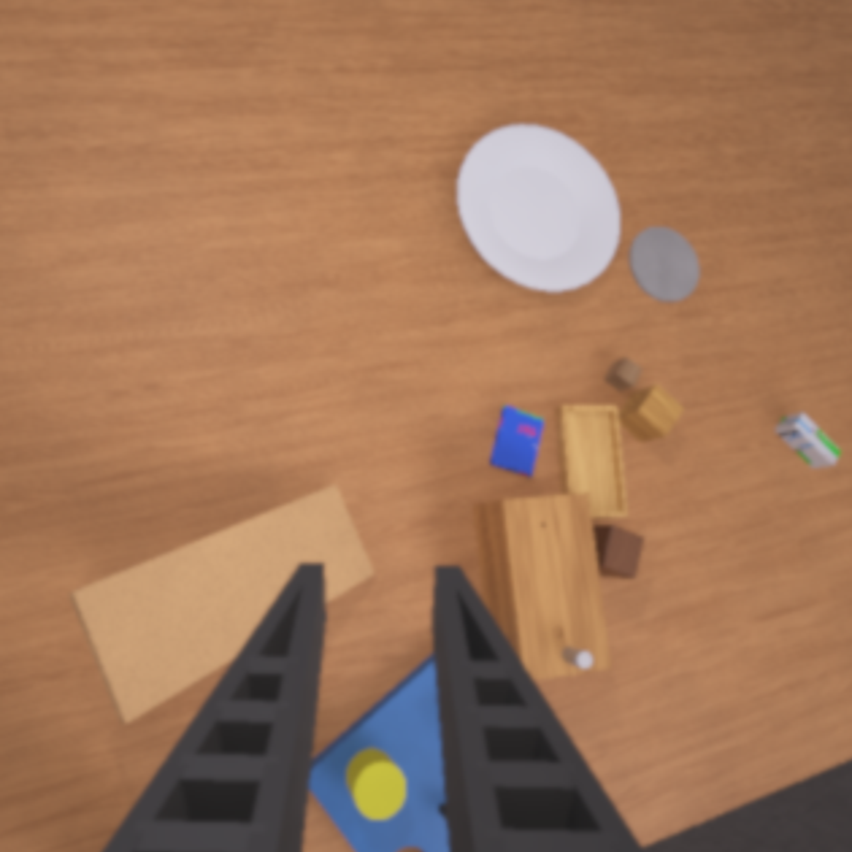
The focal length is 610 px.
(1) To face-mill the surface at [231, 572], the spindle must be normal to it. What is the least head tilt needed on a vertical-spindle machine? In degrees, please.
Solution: 30°
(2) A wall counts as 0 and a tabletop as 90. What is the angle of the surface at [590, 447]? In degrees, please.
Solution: 90°
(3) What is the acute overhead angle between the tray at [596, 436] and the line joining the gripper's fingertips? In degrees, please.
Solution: 87°
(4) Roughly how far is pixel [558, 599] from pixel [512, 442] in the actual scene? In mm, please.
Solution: 163 millimeters
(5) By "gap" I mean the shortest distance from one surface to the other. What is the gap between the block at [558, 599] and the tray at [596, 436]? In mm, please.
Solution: 13 millimeters
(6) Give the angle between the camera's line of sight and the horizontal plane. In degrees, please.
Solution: 68°
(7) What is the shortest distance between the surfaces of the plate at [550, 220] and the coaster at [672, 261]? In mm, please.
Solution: 29 millimeters
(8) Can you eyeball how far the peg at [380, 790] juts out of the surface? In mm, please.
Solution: 36 millimeters
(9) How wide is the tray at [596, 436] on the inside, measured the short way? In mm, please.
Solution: 57 millimeters
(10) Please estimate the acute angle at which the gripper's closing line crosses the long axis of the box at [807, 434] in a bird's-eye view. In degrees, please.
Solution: 40°
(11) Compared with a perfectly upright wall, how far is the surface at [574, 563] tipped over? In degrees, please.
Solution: 90°
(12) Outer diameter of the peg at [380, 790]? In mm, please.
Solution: 43 millimeters
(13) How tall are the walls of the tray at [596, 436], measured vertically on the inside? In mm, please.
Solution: 10 millimeters
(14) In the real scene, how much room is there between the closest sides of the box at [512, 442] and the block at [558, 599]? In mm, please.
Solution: 23 millimeters
